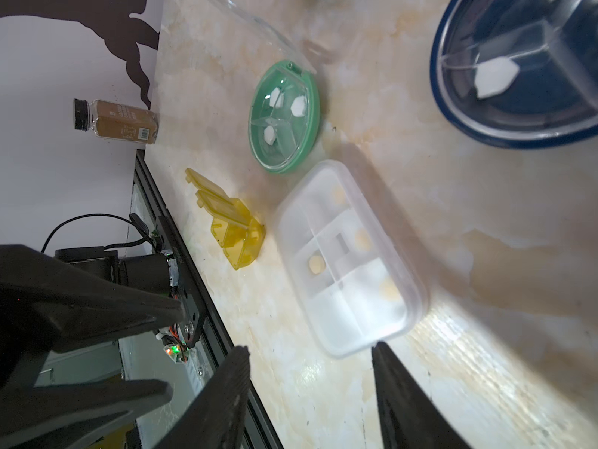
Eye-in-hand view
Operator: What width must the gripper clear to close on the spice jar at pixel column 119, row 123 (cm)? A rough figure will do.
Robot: 5 centimetres
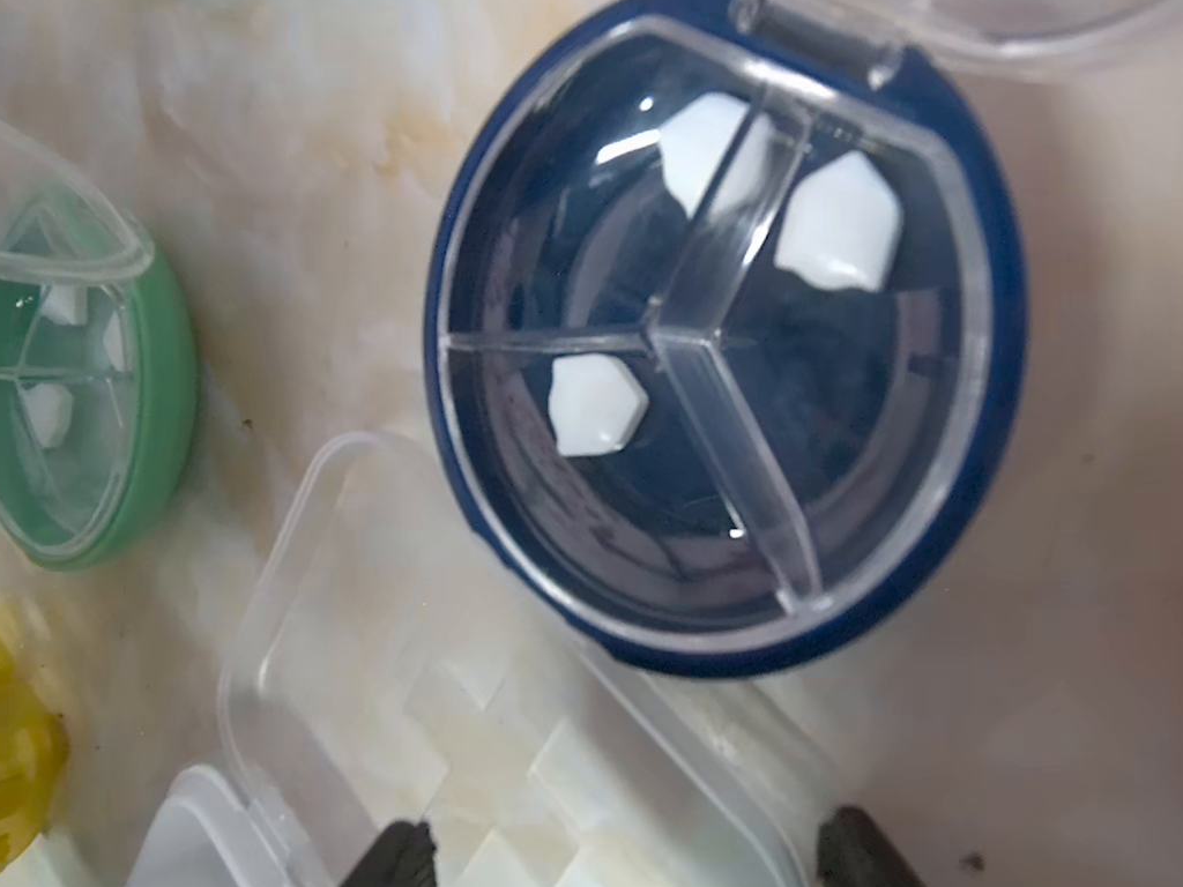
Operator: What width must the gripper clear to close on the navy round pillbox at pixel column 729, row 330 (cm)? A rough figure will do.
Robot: 7 centimetres
